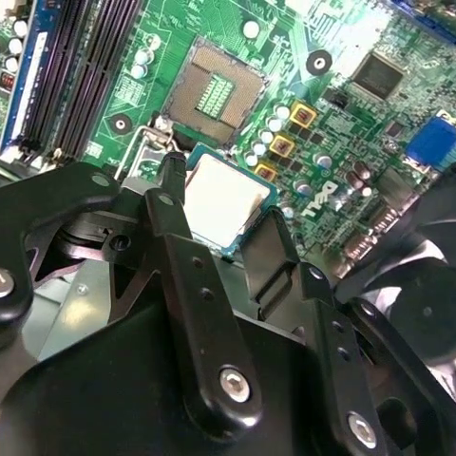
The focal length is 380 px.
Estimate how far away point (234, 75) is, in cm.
18.6
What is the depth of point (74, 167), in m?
0.105
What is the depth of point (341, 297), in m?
0.184
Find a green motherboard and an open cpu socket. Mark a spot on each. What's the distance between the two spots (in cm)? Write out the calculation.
Green motherboard: at (345, 39), depth ≈ 17.7 cm
Open cpu socket: at (217, 95), depth ≈ 19.2 cm
Difference across the image ≈ 6.4 cm
Depth difference = 19.2 − 17.7 = 1.5 cm
Total distance = √(difference across the image² + depth difference²) = √(6.4² + 1.5²) = 6.6 cm
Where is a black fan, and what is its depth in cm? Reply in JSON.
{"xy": [445, 314], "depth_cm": 13.0}
